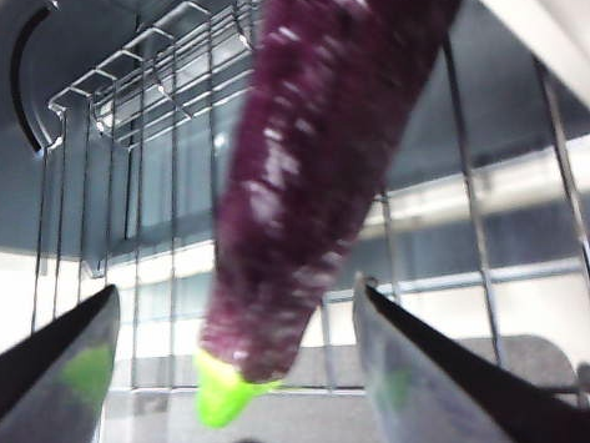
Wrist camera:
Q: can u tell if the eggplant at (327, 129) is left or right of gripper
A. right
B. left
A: A. right
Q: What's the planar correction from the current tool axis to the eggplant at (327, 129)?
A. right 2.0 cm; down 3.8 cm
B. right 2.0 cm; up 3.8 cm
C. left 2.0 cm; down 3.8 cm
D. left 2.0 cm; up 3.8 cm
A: B. right 2.0 cm; up 3.8 cm
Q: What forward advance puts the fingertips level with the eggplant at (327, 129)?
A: 1.2 cm
